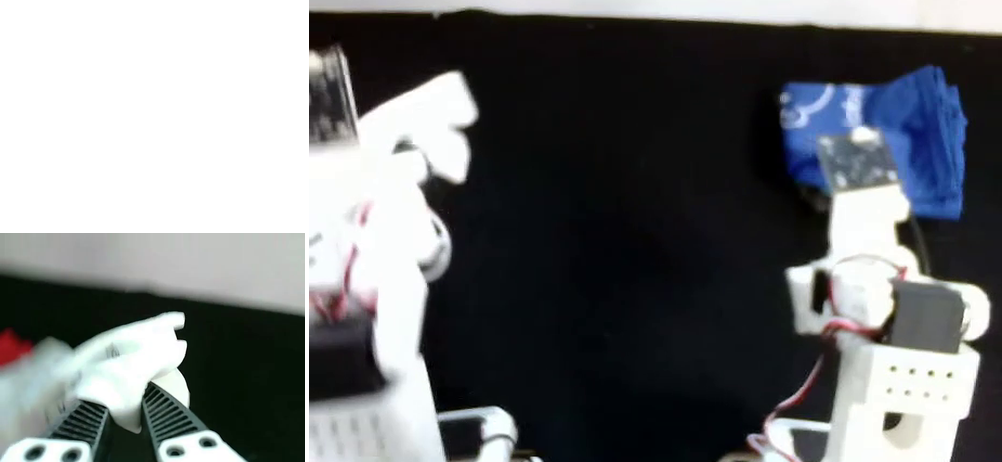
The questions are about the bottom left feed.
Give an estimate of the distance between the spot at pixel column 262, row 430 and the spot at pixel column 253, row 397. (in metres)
0.055 meters
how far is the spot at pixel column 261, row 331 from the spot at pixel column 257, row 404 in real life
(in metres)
0.157 meters
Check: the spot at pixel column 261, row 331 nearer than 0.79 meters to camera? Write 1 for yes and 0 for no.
1
